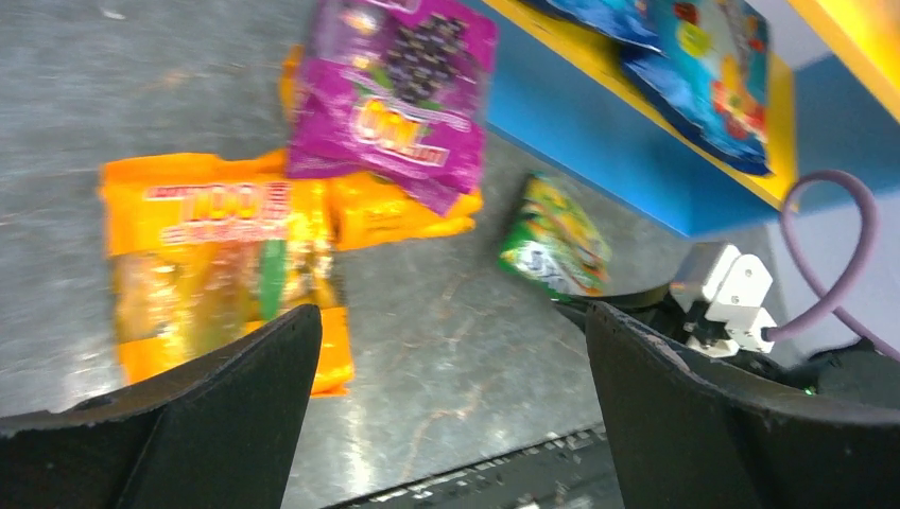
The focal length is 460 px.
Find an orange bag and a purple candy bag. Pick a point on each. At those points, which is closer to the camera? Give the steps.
Orange bag: pixel (220, 227), depth ≈ 27.6 cm
Purple candy bag: pixel (398, 63), depth ≈ 30.7 cm
Compare the depths: 27.6 < 30.7
Closer: orange bag
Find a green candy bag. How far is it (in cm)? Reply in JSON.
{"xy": [554, 251], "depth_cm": 43.0}
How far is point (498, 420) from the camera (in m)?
0.43
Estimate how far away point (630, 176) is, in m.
0.58
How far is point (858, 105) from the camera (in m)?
0.49
